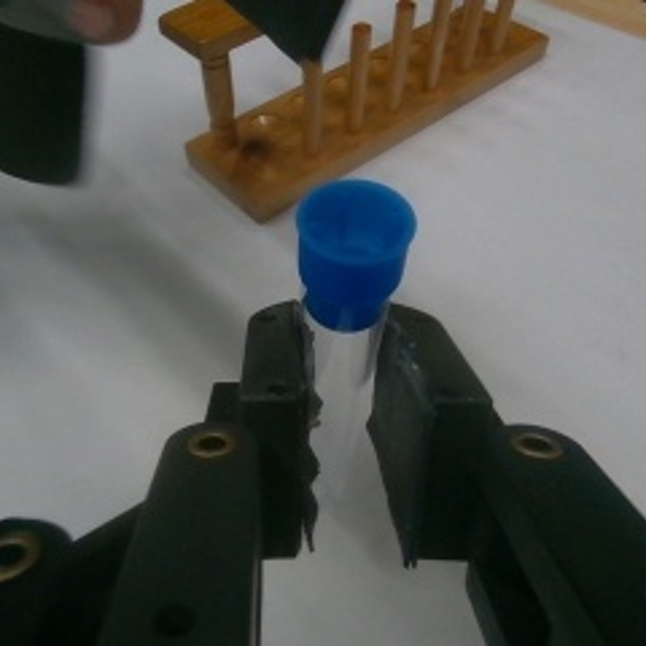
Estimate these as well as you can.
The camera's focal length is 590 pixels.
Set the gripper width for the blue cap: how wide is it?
1.2 centimeters
